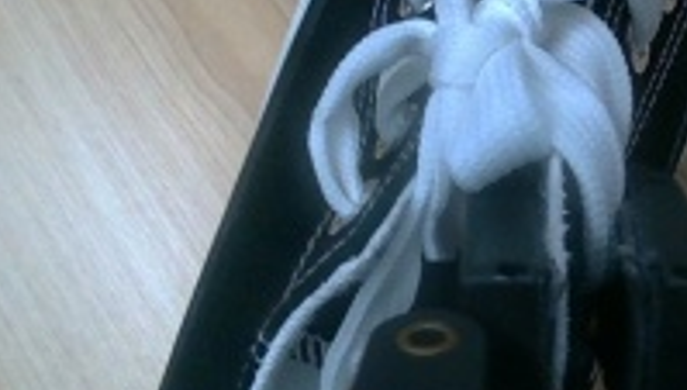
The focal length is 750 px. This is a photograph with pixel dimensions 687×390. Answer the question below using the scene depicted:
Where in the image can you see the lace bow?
[505, 60]

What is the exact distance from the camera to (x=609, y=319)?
3.27 inches

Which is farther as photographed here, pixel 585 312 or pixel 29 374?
pixel 29 374

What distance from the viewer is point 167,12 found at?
196 millimetres

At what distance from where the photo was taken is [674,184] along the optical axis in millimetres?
95

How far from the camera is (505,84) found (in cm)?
8.5

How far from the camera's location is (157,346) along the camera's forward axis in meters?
0.172

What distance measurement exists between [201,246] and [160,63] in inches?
1.87

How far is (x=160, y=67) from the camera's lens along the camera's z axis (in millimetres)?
192

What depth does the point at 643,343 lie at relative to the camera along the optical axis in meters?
0.074

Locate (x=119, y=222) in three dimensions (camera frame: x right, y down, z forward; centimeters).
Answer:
(-4.9, 0.6, 18.3)

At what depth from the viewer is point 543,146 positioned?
0.084 m

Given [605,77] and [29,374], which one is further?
[29,374]

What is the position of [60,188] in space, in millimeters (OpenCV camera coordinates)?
(-63, -2, 188)

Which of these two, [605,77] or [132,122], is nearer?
[605,77]

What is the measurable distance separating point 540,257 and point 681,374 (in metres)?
0.019

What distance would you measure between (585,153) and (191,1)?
5.36 inches
